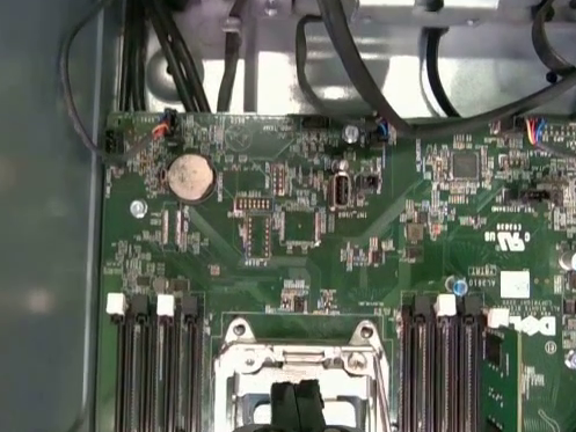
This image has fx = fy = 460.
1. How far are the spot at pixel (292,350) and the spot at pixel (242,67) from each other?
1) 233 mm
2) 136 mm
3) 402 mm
2
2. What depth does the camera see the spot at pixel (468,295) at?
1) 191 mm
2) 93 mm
1
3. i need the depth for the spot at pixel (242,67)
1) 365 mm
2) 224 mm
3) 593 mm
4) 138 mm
2
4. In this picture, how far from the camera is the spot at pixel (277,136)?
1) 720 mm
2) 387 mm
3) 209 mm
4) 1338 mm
3
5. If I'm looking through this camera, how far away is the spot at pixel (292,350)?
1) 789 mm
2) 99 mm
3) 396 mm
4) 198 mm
4
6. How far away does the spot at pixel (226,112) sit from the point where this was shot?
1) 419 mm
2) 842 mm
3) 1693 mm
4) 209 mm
4
